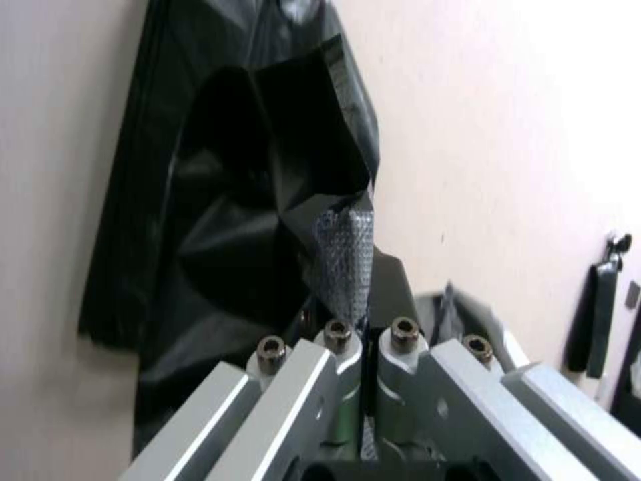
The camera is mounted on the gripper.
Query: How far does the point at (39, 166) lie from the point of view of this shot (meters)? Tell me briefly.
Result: Relative to the camera, the point at (39, 166) sits at a depth of 0.293 meters.
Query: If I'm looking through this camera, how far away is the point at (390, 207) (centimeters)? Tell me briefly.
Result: The range from the camera to the point at (390, 207) is 55.2 centimeters.
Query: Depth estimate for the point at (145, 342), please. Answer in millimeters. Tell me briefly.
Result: The point at (145, 342) lies at roughly 323 millimeters from the camera.
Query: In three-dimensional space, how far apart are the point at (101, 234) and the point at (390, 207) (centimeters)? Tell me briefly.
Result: As the crow flies, the point at (101, 234) to the point at (390, 207) is 41.1 centimeters.
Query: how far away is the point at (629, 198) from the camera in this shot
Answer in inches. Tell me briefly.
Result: In this image, the depth of the point at (629, 198) is roughly 49.7 inches.
